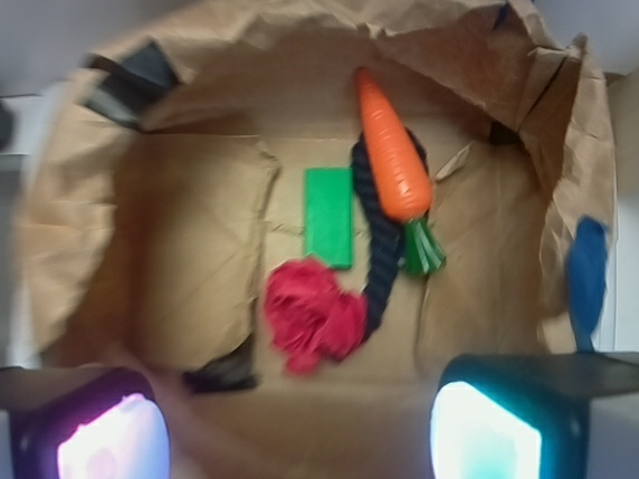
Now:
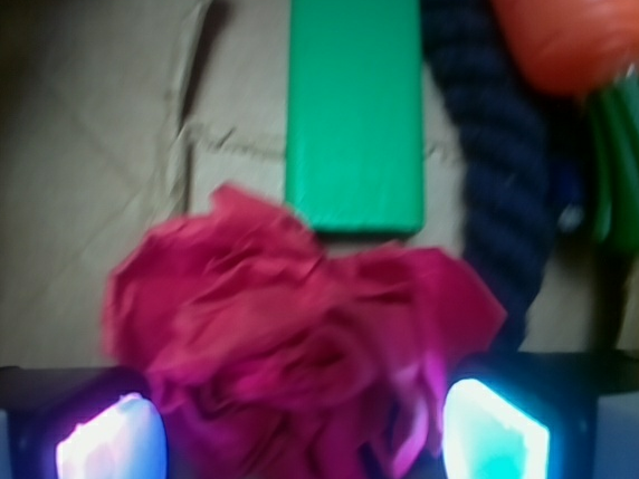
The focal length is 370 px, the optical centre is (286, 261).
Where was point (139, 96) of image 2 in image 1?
[241, 208]
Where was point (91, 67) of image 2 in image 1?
[219, 193]
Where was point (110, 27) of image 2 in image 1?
[227, 176]
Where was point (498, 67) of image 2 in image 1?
[378, 208]
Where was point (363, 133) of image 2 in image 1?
[330, 231]
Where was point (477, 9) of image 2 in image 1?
[372, 185]
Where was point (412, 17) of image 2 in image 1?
[349, 186]
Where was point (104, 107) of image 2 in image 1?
[226, 212]
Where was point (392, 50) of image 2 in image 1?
[341, 200]
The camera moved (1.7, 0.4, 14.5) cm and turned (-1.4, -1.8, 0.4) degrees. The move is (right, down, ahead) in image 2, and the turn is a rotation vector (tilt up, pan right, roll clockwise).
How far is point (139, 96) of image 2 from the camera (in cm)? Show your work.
Same point in image 1: (241, 208)
Lens distortion: small
Corrected for the turn = (241, 208) rotated by (1.4, 1.8, -0.4) degrees = (252, 199)
Shift in x = 252 - 139 = 113 px
Pixels from centre = 252 - 286 = -34 px
Depth = (focal length * move right - pixels from centre * move ahead) / shift = (370 * 1.7 - (-34) * 14.5) / 113 = (629 - (-493)) / 113 = 1122 / 113 = 9.9 cm
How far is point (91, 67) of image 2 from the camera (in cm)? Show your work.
Same point in image 1: (219, 193)
Lens distortion: too large to triangulate
Depth ≈ 9.8 cm
